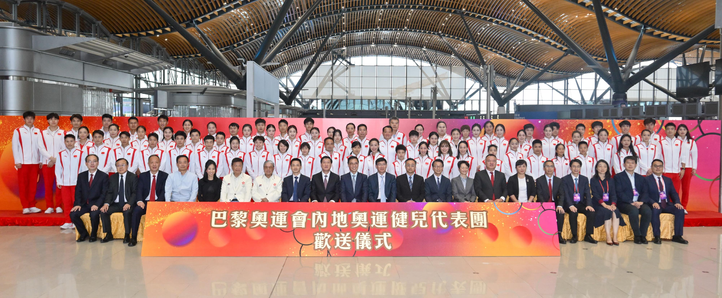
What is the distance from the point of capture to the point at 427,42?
38.9m

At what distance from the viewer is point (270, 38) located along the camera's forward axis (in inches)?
746

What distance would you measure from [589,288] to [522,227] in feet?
4.38

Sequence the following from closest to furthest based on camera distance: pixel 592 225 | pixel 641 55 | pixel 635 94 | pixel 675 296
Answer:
pixel 675 296, pixel 592 225, pixel 641 55, pixel 635 94

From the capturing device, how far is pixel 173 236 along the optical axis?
5.61 metres

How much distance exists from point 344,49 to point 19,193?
33.0 metres

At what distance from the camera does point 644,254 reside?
19.6ft

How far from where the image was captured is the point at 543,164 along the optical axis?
24.8 ft

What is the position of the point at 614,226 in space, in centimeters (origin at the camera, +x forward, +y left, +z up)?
(663, -396, -121)

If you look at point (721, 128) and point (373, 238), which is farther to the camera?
point (721, 128)

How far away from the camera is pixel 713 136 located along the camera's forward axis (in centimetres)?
887

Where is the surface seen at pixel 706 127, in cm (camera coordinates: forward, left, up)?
(884, -719, 45)

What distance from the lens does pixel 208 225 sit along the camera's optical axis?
18.5 ft

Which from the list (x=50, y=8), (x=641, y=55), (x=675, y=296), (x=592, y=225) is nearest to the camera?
(x=675, y=296)

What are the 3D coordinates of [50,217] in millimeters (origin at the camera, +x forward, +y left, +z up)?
(7477, 5464, -1207)

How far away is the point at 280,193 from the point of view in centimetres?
666

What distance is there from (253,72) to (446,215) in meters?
5.83

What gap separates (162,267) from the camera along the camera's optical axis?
5.11 m

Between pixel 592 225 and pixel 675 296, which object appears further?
pixel 592 225

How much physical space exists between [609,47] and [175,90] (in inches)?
827

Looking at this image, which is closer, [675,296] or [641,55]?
[675,296]

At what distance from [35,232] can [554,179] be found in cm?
851

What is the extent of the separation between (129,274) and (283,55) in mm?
32705
